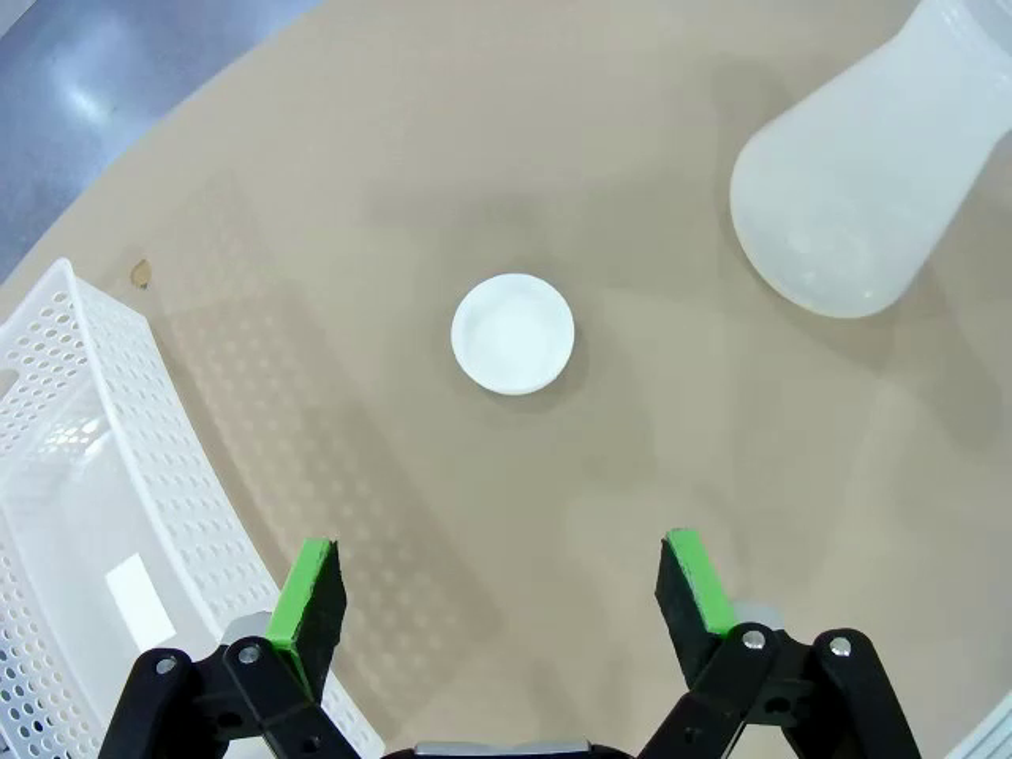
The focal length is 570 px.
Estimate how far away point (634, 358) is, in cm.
25.0
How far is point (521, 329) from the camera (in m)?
0.252
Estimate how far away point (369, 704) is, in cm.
24.1
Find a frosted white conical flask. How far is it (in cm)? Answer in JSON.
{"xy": [860, 192], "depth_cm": 17.0}
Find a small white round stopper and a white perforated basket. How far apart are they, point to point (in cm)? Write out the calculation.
Small white round stopper: pixel (513, 334), depth ≈ 25.2 cm
White perforated basket: pixel (97, 475), depth ≈ 27.1 cm
Gap in the image plane ≈ 25.2 cm
Depth gap = 27.1 − 25.2 = 1.9 cm
Straight-line distance = √(gap in the image plane² + depth gap²) = √(25.2² + 1.9²) = 25.3 cm
